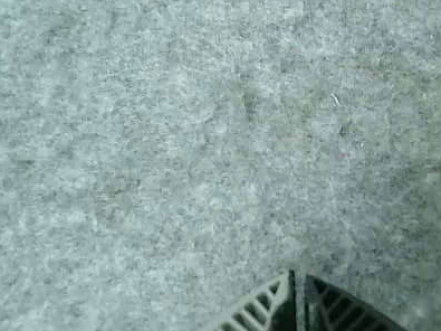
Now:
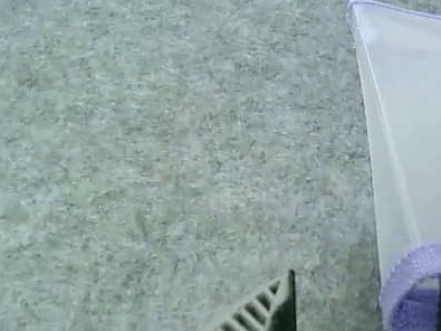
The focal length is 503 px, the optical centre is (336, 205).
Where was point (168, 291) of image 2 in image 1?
[104, 49]
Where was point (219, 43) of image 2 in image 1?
out of view
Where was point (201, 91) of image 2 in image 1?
out of view
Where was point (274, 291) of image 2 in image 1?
on the gripper
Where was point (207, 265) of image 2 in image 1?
[155, 19]
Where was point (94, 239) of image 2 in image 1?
out of view
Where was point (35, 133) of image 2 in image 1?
out of view
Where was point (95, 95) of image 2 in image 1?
out of view
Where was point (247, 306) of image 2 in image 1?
on the gripper
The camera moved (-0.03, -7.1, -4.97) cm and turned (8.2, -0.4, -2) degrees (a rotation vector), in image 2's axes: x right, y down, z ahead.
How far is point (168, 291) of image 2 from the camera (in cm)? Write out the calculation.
Same point in image 1: (104, 49)
Lens distortion: small
With the camera's turn undone = (104, 49) rotated by (-8.2, 0.4, 2) degrees = (120, 118)
Disparity in y = 118 - 291 = -173 px
Pixels from centre = 118 - 205 = -87 px
Depth = (focal length · move down - pixels from centre · move ahead) / disparity = (503 · (-7.1) - (-87) · (-4.97)) / (-173) = (-3571.3 - 432.39) / (-173) = -4003.69 / (-173) = 23.1 cm
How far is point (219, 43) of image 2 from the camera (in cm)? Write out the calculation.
Same point in image 1: out of view, so can't triangulate
Depth by eye ≈ 29.6 cm
